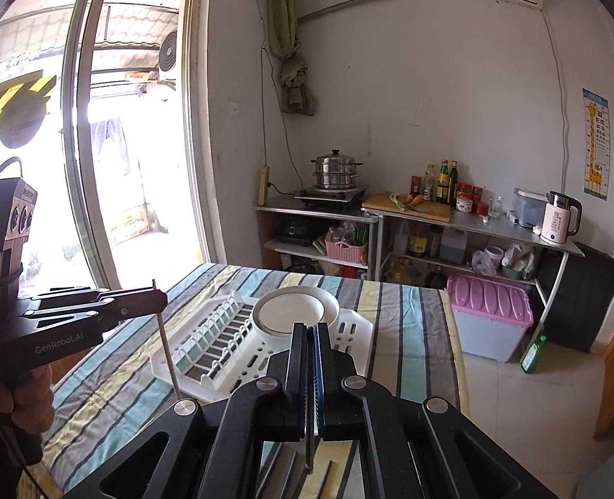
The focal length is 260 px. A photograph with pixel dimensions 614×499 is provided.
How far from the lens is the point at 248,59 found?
3.980ft

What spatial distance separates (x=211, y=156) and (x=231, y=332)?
3.330 ft

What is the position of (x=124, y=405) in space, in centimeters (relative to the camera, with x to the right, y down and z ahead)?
(-31.9, 26.6, 31.3)

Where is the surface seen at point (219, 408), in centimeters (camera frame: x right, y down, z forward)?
(-2.7, 4.9, 6.8)

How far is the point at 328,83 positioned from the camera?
1.514 metres

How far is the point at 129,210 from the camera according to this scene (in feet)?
10.194

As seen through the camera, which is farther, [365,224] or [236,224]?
[236,224]

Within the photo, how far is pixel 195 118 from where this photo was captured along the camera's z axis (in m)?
1.153

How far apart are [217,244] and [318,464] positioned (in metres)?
1.323

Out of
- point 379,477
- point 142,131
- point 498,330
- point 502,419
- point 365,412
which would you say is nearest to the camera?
point 379,477

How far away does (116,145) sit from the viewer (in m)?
2.005

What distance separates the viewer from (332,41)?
1.366 meters

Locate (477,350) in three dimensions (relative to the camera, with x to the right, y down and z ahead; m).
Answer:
(0.946, 0.543, 1.147)

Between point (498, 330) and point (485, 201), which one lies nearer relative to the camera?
point (498, 330)

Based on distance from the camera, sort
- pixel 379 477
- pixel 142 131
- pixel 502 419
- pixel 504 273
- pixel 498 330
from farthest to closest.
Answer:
1. pixel 142 131
2. pixel 504 273
3. pixel 498 330
4. pixel 502 419
5. pixel 379 477

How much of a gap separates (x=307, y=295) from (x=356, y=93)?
150.0 cm

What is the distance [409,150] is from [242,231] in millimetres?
1130

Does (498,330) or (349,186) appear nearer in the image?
(498,330)

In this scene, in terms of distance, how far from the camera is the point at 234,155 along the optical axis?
1.333 meters

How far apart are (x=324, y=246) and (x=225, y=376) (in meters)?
1.143

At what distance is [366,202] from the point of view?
51.82 inches

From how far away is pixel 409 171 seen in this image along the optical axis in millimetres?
1490

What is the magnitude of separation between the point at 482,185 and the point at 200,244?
5.572ft
